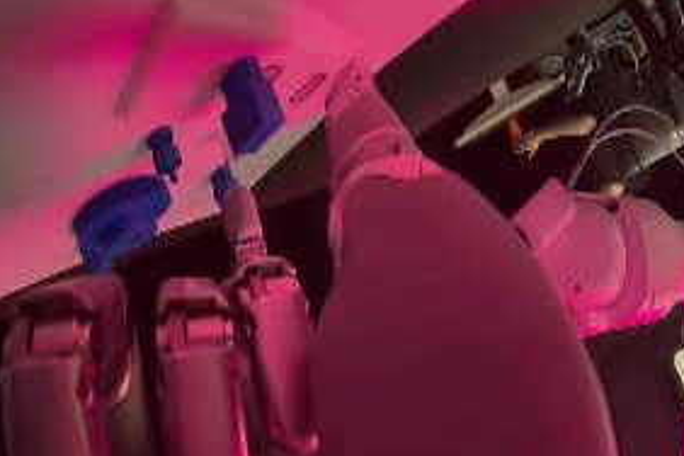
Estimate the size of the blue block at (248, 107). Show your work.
True size ≈ 3.2 cm
Edges: (232, 64), (263, 146)
Size in the image = sqrt((263 - 232)^2 + (146 - 64)^2) = 88 px
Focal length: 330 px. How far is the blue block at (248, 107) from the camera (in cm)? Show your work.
Depth = focal length * true size / size in the image = 330 * 3.2 / 88 = 12.0 cm
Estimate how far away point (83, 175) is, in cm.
12.6
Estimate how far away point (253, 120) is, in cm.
11.1
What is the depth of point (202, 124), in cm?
15.9
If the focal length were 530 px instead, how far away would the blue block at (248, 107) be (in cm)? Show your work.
Depth = focal length * true size / size in the image = 530 * 3.2 / 88 = 19.3 cm
